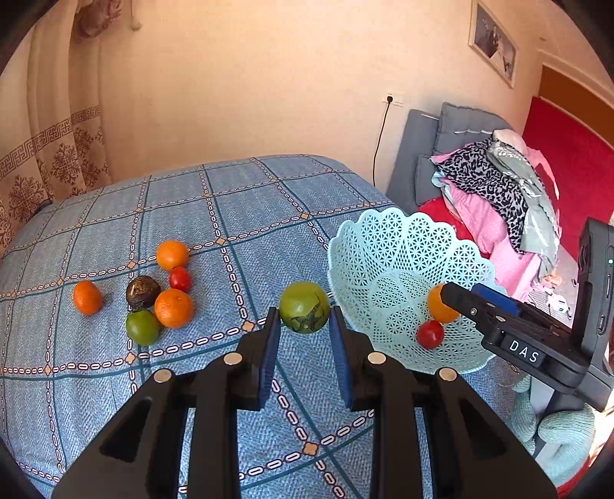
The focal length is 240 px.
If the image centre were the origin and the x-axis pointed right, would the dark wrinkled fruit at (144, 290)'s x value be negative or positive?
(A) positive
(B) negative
(B)
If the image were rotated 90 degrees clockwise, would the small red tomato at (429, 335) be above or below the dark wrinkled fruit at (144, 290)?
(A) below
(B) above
(A)
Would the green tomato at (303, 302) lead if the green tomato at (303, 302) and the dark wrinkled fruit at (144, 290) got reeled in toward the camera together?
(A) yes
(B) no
(A)
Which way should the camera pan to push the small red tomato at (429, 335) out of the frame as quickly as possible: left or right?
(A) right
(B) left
(B)
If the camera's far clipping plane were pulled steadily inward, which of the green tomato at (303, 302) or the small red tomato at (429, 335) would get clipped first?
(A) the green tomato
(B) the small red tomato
(B)
